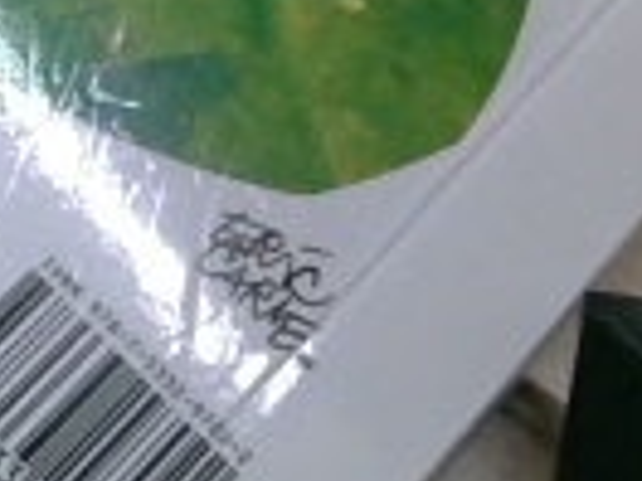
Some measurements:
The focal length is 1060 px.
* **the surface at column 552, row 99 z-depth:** 9 cm
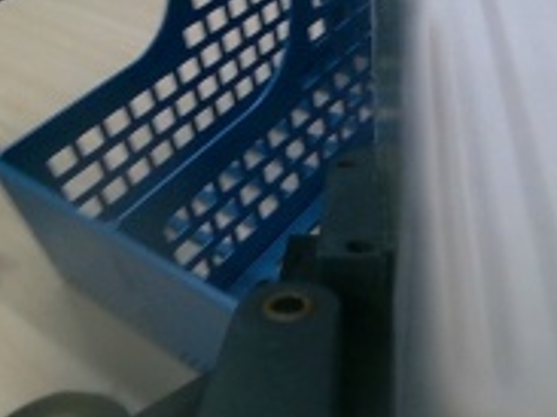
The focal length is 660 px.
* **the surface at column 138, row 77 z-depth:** 36 cm
